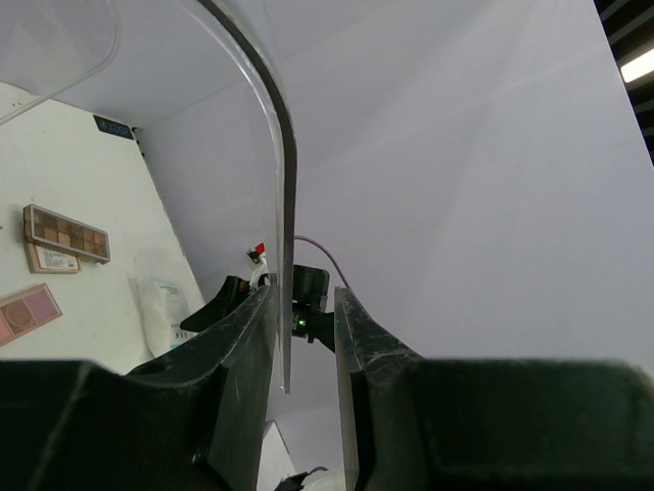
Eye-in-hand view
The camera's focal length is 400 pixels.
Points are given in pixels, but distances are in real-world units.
direct distance pixel <619, 311>–pixel <64, 177>: 39.8 inches
closer to camera (pixel <446, 338> vs pixel <438, 394>): pixel <438, 394>
pixel <619, 311> depth (from camera): 30.1 inches
camera range to pixel <463, 432>: 1.2 inches
